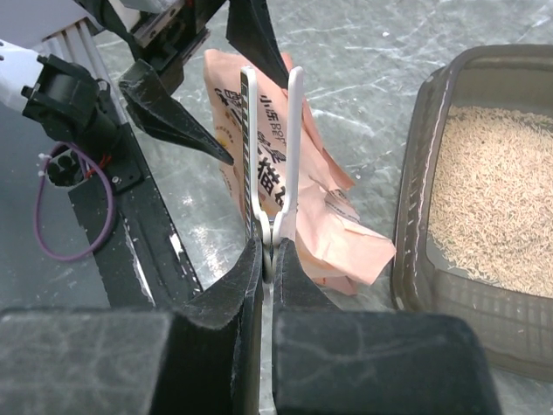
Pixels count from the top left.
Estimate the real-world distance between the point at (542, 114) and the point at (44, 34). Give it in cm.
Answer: Approx. 86.4 centimeters
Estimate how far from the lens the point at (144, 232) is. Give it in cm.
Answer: Approx. 49.0 centimeters
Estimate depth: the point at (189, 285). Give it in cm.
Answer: Approx. 45.3 centimeters
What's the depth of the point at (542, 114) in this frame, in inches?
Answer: Approx. 17.7 inches
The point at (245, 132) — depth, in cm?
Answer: Approx. 14.8 centimeters
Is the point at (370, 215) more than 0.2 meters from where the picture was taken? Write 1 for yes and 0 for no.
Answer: 1
